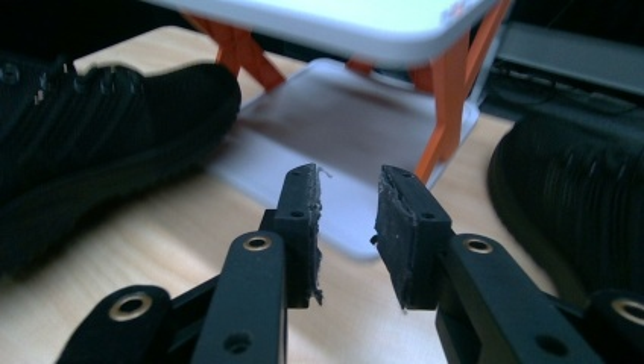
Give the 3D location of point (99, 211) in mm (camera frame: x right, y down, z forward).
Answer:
(-200, 27, 295)

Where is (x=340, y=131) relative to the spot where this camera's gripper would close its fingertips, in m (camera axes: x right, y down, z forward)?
(0.013, -0.062, 0.249)

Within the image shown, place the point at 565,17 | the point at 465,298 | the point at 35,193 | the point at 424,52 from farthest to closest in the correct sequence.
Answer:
the point at 565,17 > the point at 35,193 > the point at 424,52 > the point at 465,298

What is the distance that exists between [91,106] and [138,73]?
0.04 m

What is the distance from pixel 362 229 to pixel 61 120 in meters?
0.22

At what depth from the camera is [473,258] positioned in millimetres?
67

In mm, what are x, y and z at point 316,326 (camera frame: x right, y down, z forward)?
(-3, 97, 221)

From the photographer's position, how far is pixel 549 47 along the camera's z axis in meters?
1.31

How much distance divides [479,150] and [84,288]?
0.38m

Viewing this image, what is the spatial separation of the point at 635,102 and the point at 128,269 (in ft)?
6.81

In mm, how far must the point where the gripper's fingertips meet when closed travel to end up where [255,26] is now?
116

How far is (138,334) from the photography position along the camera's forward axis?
0.165 feet

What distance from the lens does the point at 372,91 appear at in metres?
0.42

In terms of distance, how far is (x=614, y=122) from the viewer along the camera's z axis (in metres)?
1.48

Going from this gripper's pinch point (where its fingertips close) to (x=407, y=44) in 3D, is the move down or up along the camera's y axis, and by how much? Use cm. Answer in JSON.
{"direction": "up", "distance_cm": 6.4}

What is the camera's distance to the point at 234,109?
29.2cm

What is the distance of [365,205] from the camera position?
283mm

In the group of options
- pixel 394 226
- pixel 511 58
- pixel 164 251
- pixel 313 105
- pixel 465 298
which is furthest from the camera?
pixel 511 58

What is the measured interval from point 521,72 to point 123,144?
1978mm

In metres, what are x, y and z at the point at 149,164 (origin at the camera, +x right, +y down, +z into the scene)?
(-0.135, -0.014, 0.259)

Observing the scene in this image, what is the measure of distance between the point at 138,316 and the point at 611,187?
266mm

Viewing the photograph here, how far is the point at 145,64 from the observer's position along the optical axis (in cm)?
50.2

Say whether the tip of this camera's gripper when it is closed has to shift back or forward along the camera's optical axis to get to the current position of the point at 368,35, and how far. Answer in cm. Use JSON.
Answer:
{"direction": "forward", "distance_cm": 2.9}

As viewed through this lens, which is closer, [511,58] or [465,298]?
[465,298]

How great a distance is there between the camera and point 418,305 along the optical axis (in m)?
0.08

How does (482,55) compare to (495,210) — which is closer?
(482,55)

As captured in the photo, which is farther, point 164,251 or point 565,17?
point 565,17
